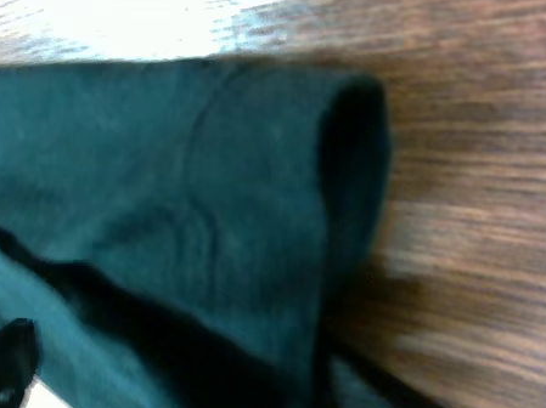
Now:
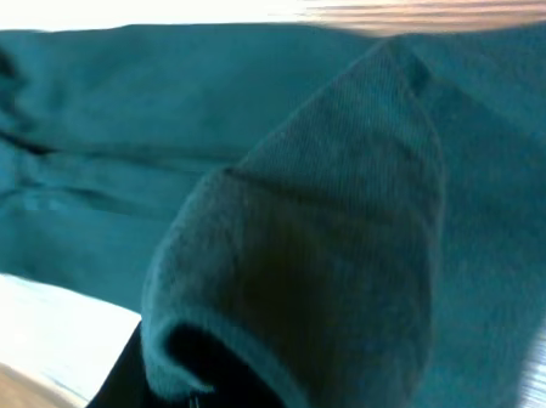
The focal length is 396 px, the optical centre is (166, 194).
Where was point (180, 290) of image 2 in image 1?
moved
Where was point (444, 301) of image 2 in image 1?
[85, 196]
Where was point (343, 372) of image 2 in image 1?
on the gripper
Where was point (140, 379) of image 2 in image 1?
on the gripper
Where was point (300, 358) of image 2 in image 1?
on the gripper
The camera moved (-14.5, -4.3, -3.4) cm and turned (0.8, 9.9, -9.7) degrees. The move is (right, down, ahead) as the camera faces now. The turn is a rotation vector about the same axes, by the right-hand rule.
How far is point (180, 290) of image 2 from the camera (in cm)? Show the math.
Match in image 1: it moved, so can't triangulate
Estimated depth ~ 8.1 cm
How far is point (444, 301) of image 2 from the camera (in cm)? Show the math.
Match in image 1: (85, 196)
Lens distortion: small
Without the rotation = (85, 196) rotated by (-0.8, -9.9, 9.7) degrees = (11, 181)
Disparity in x = 11 - 444 = -433 px
Pixels from centre = 11 - 166 = -155 px
Depth = (focal length * move right - pixels from centre * move ahead) / disparity = (396 * (-14.5) - (-155) * (-3.4)) / (-433) = (-5742 - 527) / (-433) = -6269 / (-433) = 14.5 cm
